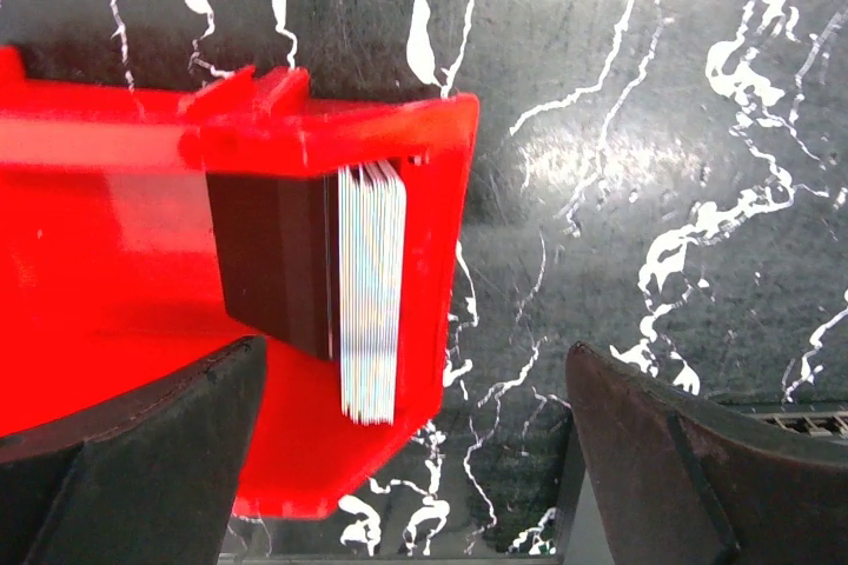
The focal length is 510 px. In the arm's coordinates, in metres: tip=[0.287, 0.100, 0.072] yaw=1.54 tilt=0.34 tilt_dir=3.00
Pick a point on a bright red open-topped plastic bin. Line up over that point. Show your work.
Bright red open-topped plastic bin: at (79, 294)
Going straight down, the gripper lands at: (412, 326)
Error right in the image ≈ -0.134 m
Error up in the image ≈ -0.015 m (as if seen from straight overhead; perspective puts the point's pixel above the landing spot)
Image right, in the arm's axes = (cos(yaw), sin(yaw)) = (cos(1.54), sin(1.54)) = (0.031, 1.000)
Image up, in the arm's axes = (-sin(yaw), cos(yaw)) = (-1.000, 0.031)
Move = error right × image right + error up × image up = -0.134 × (0.031, 1.000) + (-0.015) × (-1.000, 0.031) = (0.011, -0.134) m
Goal = tip + move = (0.287, 0.100) + (0.011, -0.134) = (0.298, -0.034) m
Length of the move = √(0.011² + (-0.134)²) = 0.134 m
Lined up to begin with (within 0.02 m)? 0.134 ≥ 0.02, so no
